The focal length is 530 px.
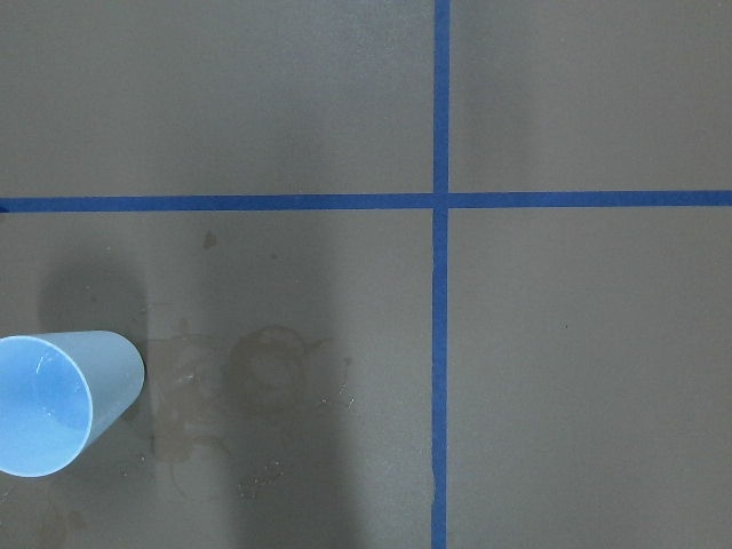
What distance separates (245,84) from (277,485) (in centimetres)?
27.2

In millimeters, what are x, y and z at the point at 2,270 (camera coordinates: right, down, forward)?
(-252, -1, 364)

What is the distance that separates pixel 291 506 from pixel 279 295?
0.14 m

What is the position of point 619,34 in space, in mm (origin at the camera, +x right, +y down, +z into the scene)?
(161, -152, 335)

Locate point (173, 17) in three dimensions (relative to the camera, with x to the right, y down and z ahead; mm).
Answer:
(-128, -169, 349)

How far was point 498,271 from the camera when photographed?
34.7 cm

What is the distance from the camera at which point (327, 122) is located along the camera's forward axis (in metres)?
0.35

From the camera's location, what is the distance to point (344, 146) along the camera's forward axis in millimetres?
348

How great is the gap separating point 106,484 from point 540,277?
33.0 centimetres

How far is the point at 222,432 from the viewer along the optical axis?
36.1 centimetres

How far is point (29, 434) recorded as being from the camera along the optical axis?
0.31m

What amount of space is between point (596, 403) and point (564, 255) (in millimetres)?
100

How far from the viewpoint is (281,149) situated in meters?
0.35

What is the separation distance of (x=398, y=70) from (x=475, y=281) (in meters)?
0.15

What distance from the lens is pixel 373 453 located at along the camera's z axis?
0.36 metres

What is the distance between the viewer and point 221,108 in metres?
0.35

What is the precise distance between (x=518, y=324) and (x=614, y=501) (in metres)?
0.14

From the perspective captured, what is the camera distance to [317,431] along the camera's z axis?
0.36 m
